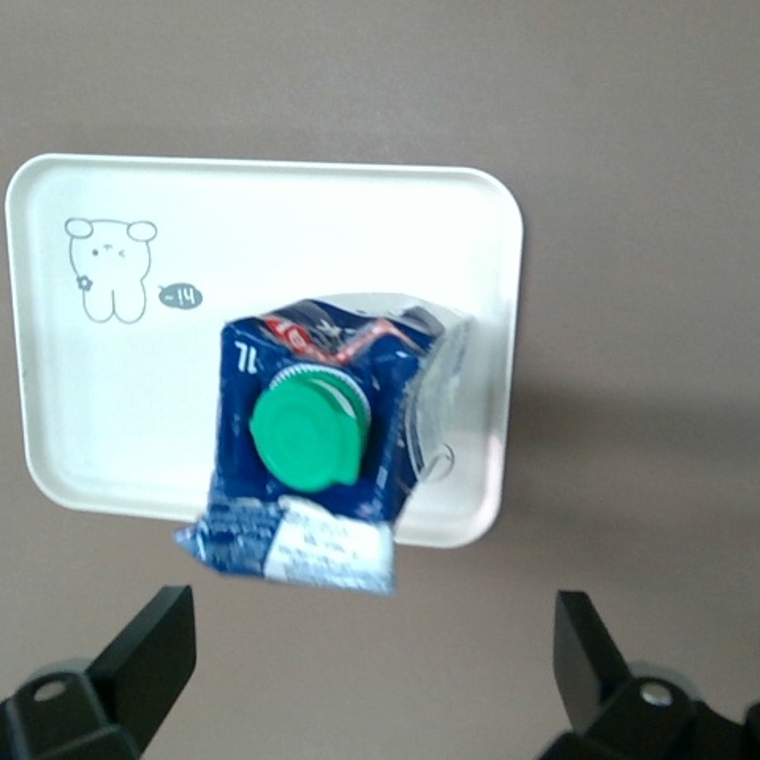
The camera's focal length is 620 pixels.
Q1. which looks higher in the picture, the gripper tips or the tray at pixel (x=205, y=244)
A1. the tray at pixel (x=205, y=244)

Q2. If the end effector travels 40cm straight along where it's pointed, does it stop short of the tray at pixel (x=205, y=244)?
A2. no

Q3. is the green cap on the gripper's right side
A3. no

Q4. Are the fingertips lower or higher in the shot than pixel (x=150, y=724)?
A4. higher

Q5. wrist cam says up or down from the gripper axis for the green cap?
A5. up

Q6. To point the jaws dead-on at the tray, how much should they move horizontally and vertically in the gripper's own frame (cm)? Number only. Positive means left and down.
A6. (11.6, -11.8)

